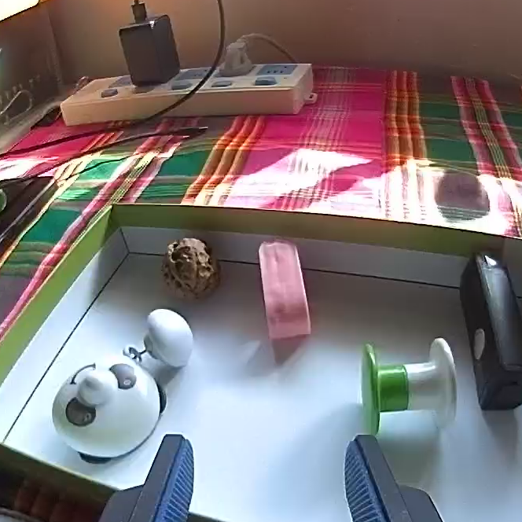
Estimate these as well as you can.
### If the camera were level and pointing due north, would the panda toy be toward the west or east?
west

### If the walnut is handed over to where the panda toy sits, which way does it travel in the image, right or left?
left

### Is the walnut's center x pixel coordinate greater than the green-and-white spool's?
no

